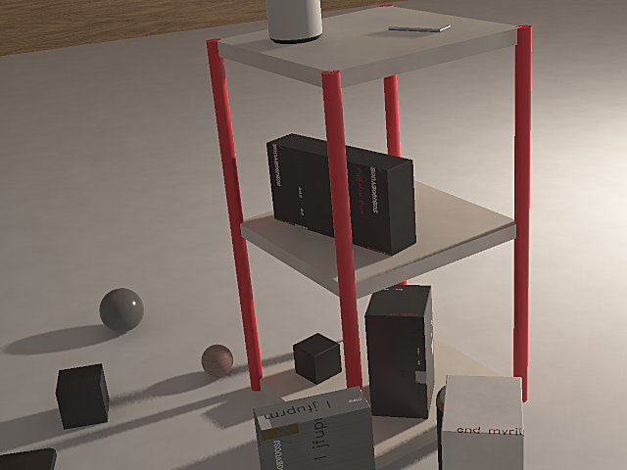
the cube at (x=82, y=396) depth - 104 cm.
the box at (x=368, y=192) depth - 89 cm.
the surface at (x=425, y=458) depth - 95 cm.
